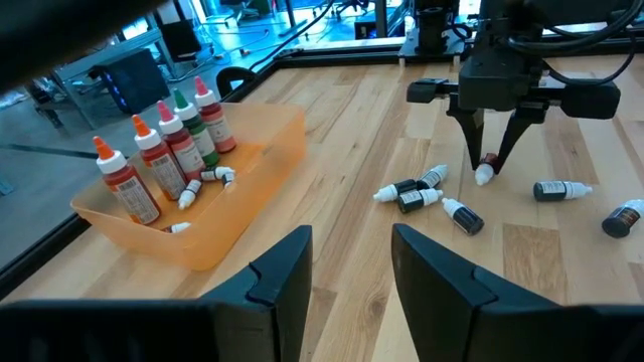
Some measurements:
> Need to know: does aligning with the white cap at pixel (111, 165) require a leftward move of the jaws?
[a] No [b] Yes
[b] Yes
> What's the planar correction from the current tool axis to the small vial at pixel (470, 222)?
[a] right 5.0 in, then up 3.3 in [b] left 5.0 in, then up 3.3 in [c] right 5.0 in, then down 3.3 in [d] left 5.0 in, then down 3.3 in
[c] right 5.0 in, then down 3.3 in
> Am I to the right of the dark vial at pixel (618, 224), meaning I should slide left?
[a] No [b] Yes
[a] No
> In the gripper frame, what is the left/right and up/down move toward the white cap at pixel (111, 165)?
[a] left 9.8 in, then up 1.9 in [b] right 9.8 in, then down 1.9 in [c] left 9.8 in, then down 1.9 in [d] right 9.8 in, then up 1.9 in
[c] left 9.8 in, then down 1.9 in
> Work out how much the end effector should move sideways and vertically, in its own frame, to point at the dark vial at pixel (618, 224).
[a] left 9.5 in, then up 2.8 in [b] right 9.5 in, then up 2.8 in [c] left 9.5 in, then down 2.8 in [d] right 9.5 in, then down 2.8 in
[d] right 9.5 in, then down 2.8 in
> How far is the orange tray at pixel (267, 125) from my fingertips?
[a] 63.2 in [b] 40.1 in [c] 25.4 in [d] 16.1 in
[d] 16.1 in
